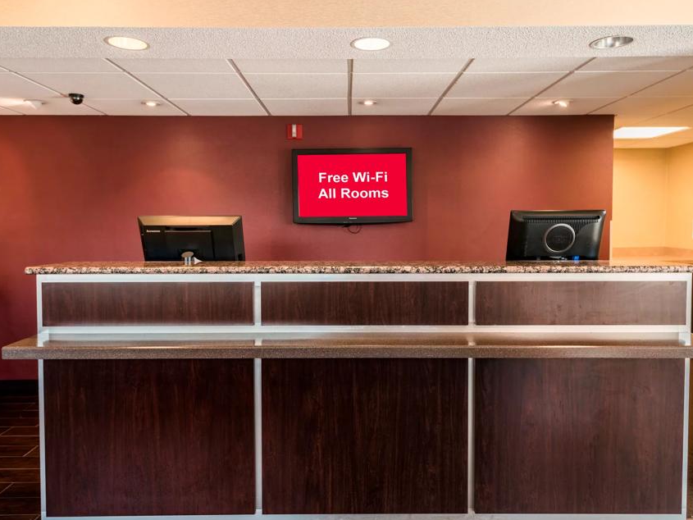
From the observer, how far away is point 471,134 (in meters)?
4.91

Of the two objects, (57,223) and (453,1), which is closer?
(453,1)

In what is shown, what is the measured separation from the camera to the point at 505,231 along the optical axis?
4978 millimetres

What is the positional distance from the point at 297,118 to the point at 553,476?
146 inches

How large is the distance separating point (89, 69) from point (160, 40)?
1.15 meters

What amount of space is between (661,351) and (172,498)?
227 cm

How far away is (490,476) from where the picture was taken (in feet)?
7.85

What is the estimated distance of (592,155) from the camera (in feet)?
16.2

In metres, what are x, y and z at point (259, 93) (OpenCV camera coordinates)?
(-0.68, -1.30, 4.04)

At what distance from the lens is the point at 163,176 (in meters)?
4.92

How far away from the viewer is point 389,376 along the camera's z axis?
2395 millimetres

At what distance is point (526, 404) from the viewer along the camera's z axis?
94.1 inches

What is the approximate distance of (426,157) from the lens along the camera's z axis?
4923mm

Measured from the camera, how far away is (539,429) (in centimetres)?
239

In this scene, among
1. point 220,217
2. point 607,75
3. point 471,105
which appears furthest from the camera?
point 471,105

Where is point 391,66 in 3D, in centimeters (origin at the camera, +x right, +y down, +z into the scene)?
(29, -126, 336)

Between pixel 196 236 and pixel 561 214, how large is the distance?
1990 mm

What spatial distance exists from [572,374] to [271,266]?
148cm

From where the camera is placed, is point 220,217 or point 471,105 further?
point 471,105

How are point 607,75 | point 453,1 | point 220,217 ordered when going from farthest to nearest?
point 607,75 > point 220,217 > point 453,1

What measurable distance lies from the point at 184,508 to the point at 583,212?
2.51 m

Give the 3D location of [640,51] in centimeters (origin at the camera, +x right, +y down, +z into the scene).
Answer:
(158, -112, 275)

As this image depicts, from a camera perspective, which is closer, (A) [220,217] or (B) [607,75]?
(A) [220,217]
